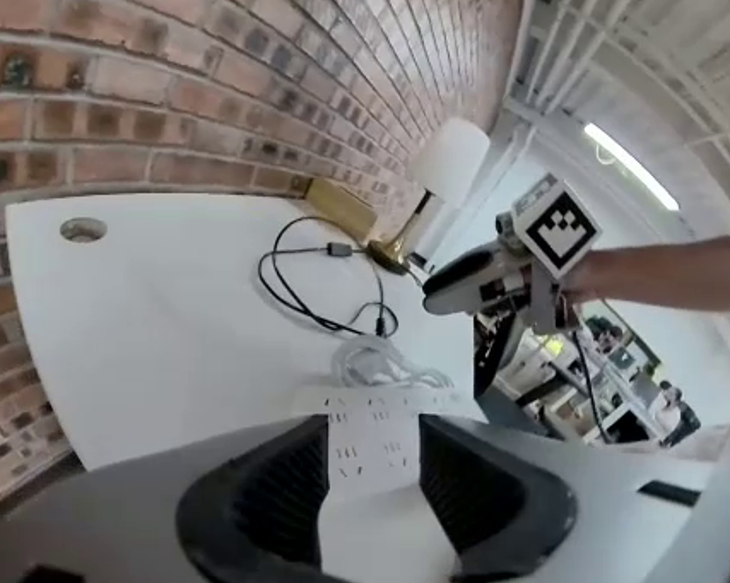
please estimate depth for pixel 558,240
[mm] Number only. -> 193
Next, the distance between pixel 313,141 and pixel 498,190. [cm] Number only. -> 342.3
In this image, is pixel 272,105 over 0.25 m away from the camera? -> Yes
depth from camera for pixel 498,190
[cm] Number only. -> 320.7
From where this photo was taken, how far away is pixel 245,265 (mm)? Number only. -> 339
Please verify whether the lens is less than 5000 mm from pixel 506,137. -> Yes
